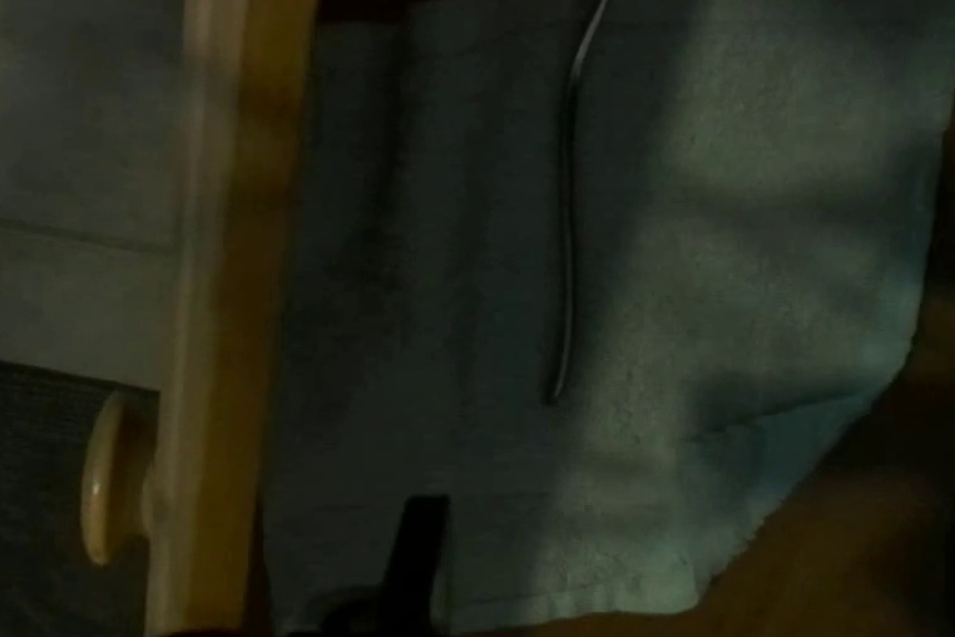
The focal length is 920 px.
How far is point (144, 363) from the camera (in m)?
0.94
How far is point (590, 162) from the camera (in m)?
0.28
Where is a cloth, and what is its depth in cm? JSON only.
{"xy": [771, 79], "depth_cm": 28.4}
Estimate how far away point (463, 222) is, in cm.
27.7
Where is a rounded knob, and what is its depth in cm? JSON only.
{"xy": [114, 509], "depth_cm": 22.1}
